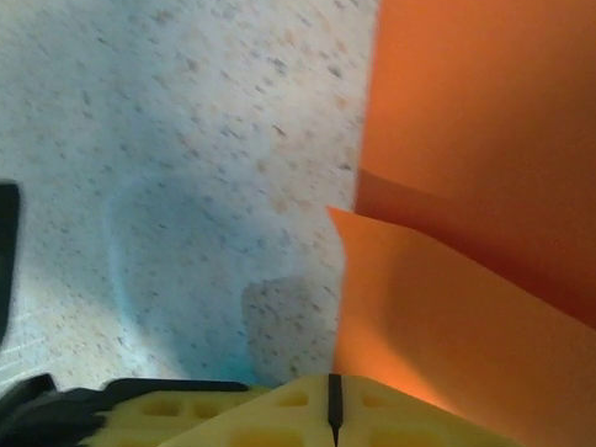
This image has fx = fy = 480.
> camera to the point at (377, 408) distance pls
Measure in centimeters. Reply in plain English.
The estimated depth of the point at (377, 408) from the camera is 7.5 cm.
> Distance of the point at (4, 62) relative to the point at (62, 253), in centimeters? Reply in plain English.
The vector from the point at (62, 253) to the point at (4, 62) has a length of 9.8 cm.
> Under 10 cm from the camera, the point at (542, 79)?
yes
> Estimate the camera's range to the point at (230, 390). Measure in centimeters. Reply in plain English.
From the viewpoint of this photo, the point at (230, 390) is 13.5 cm away.
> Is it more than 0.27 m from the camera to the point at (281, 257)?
no
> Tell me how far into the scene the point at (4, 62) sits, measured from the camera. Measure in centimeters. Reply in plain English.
Looking through the camera, the point at (4, 62) is about 24.4 cm away.
